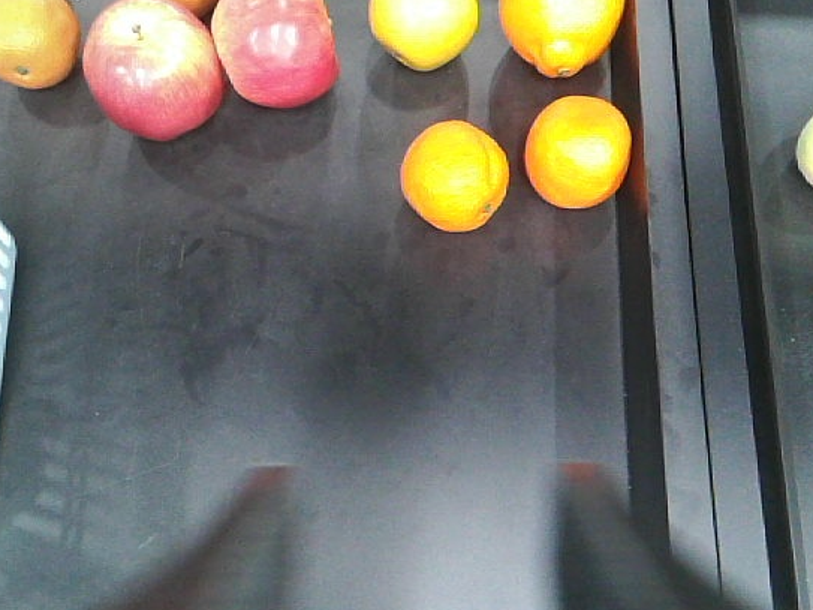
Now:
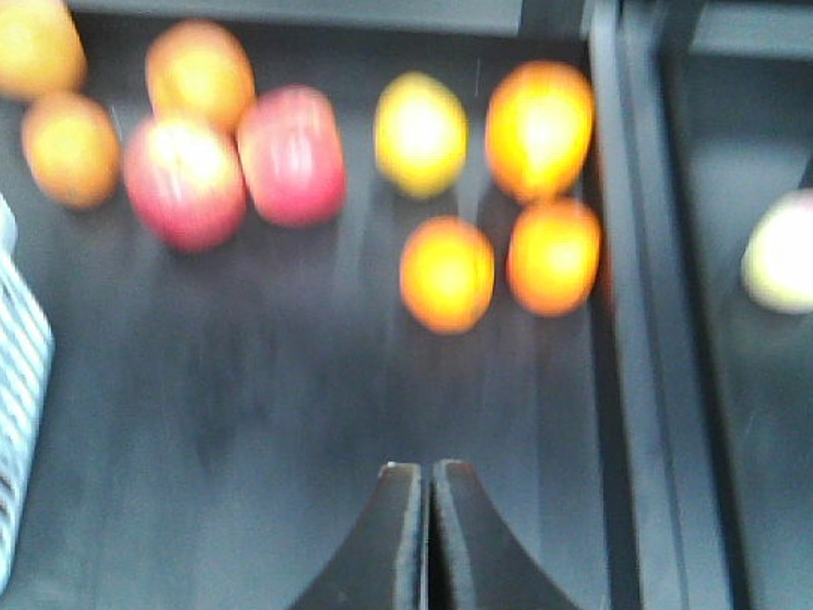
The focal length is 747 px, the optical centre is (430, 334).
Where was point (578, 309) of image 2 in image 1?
[607, 202]
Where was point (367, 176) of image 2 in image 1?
[363, 49]
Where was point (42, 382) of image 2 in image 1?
[5, 295]
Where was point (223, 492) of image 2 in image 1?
[213, 417]
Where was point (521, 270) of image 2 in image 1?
[540, 162]
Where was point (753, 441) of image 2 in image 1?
[798, 353]
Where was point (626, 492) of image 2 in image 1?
[656, 418]
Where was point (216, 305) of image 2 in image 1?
[196, 206]
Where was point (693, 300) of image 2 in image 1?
[739, 194]
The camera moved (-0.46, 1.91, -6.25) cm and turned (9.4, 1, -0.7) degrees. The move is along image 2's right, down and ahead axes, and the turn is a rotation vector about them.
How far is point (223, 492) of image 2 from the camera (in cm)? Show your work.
In image 1: (213, 417)
Lens distortion: small
Without the rotation = (213, 417) rotated by (-9.4, -1, 0.7) degrees = (190, 542)
Shift in y = 542 - 492 = 50 px
Pixels from centre = 542 - 334 = 208 px
Depth = (focal length * move down - pixels from centre * move ahead) / shift = (747 * 1.91 - 208 * (-6.25)) / 50 = (1426.77 - (-1300)) / 50 = 2726.77 / 50 = 54.5 cm
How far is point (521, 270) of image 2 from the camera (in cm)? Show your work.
In image 1: (540, 162)
Lens distortion: small
Without the rotation = (540, 162) rotated by (-9.4, -1, 0.7) degrees = (526, 289)
Shift in y = 289 - 270 = 19 px
Pixels from centre = 289 - 334 = -45 px
Depth = (focal length * move down - pixels from centre * move ahead) / shift = (747 * 1.91 - (-45) * (-6.25)) / 19 = (1426.77 - 281.25) / 19 = 1145.52 / 19 = 60.3 cm
